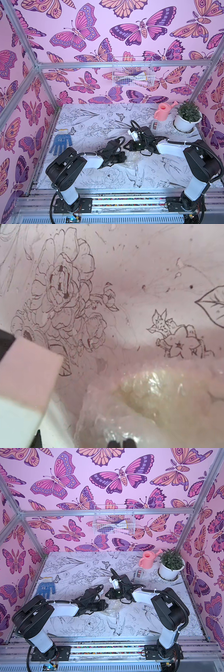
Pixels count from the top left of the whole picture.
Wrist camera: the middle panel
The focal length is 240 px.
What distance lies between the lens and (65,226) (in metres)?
0.236

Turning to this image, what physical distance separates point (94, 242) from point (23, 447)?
6.48 inches

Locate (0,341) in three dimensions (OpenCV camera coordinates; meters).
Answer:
(-0.041, 0.002, 0.089)

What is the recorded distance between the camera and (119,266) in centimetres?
18.1

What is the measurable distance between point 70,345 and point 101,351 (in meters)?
0.042

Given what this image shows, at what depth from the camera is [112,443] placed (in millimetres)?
94

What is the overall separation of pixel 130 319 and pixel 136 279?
1.05 inches

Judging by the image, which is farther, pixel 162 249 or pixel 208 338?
pixel 162 249

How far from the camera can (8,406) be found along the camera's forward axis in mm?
74

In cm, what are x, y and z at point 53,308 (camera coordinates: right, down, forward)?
(-5.9, -2.7, 24.7)

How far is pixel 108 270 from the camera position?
0.626ft

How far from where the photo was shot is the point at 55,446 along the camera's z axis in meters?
0.237

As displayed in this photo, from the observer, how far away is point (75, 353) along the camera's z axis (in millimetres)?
218

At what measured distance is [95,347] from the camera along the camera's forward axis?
198 mm

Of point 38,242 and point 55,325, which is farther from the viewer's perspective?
point 38,242

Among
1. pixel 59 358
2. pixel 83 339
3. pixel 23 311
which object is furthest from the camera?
pixel 23 311

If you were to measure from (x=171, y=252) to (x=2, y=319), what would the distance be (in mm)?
272

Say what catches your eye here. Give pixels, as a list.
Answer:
- plate [150, 390]
